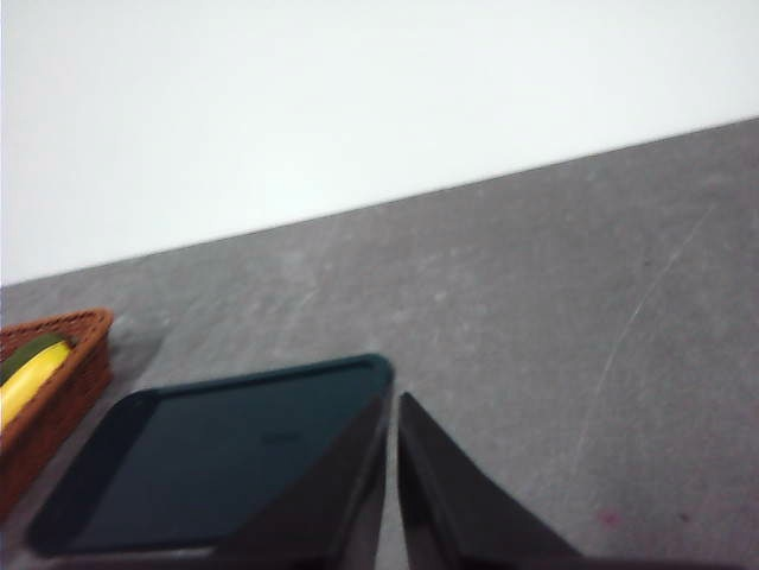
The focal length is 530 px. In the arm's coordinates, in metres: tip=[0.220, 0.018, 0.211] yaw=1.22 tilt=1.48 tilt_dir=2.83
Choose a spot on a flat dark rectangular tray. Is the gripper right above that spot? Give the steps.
Flat dark rectangular tray: pixel (225, 453)
Going straight down, the gripper lands: below the image
Gap right in the image ≈ -0.188 m
Gap up in the image ≈ 0.211 m
Image right, in the arm's axes = (cos(yaw), sin(yaw)) = (cos(1.22), sin(1.22)) = (0.344, 0.939)
Image up, in the arm's axes = (-sin(yaw), cos(yaw)) = (-0.939, 0.344)
Move = gap right * image right + gap up * image up = -0.188 * (0.344, 0.939) + 0.211 * (-0.939, 0.344) = (-0.263, -0.104) m
New position = tip + move = (0.220, 0.018) + (-0.263, -0.104) = (-0.043, -0.086) m
Distance to move = sqrt((-0.263)^2 + (-0.104)^2) = 0.283 m
Lined up (within 0.02 m)? 0.283 >= 0.02, so no
